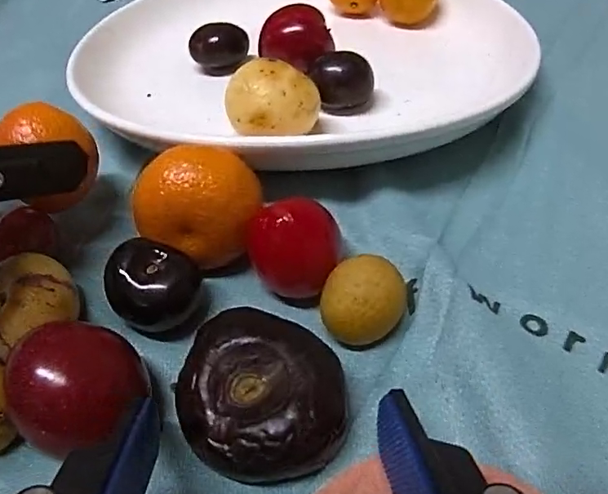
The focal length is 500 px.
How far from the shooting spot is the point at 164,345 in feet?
0.502

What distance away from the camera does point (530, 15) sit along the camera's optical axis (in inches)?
12.30

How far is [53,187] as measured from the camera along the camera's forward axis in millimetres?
152

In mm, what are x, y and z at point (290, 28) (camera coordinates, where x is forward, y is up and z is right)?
(234, 109, -6)

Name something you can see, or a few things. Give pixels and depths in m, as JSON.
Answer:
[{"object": "big red plum", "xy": [74, 389], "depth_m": 0.110}, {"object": "dark plum", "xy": [153, 286], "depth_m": 0.144}, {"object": "orange", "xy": [32, 126], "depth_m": 0.159}, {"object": "red fruit", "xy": [295, 247], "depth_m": 0.154}, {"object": "wrinkled dark purple fruit", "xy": [263, 417], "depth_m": 0.115}, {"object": "brown fruit", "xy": [24, 300], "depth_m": 0.142}]

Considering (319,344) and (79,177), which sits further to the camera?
(79,177)

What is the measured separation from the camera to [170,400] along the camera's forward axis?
0.140m

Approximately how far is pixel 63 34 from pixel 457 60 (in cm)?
31.3

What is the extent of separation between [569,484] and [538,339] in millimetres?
48

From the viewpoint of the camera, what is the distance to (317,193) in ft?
0.647

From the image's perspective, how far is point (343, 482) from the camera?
4.69 inches

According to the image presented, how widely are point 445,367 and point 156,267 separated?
9.1 centimetres

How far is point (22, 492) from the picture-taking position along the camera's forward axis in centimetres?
6.8

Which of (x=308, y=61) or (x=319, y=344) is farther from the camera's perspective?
(x=308, y=61)

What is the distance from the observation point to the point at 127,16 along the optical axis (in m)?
0.293

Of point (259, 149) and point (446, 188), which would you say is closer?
point (259, 149)

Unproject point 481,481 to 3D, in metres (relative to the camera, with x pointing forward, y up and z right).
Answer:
(0.080, -0.042, 0.033)

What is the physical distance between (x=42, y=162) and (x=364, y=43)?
21.0 cm
